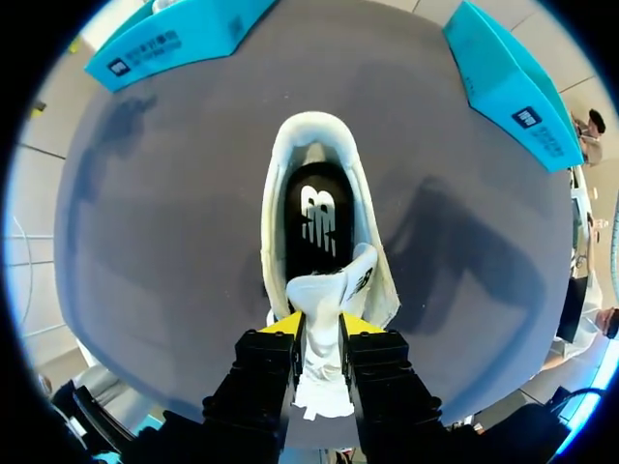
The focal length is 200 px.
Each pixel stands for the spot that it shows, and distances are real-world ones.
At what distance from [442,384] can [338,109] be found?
1.451 feet

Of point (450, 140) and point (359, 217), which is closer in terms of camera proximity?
point (359, 217)

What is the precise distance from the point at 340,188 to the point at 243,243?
11.8 cm

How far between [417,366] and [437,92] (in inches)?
16.58

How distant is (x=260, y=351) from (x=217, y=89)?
311mm

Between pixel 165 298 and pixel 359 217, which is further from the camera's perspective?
pixel 165 298

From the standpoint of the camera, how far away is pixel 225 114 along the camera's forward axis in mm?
203

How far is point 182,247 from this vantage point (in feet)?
0.66

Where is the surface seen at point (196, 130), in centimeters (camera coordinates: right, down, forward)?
(-16.4, -14.0, 20.0)

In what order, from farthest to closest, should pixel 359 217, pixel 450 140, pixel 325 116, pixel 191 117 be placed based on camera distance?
pixel 450 140 > pixel 191 117 > pixel 359 217 > pixel 325 116

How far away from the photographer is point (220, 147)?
204mm

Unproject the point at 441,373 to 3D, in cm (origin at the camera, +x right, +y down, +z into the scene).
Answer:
(18.9, 21.7, 23.0)

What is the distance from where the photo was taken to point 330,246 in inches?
6.78

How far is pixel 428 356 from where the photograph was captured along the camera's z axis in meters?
0.23

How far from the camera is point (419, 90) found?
22.2 centimetres

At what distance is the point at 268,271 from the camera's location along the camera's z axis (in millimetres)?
115

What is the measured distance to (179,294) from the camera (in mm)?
201

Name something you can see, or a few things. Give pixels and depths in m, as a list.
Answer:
- shoe [280,184]: 0.126 m
- black insole [317,218]: 0.171 m
- white tongue [328,294]: 0.106 m
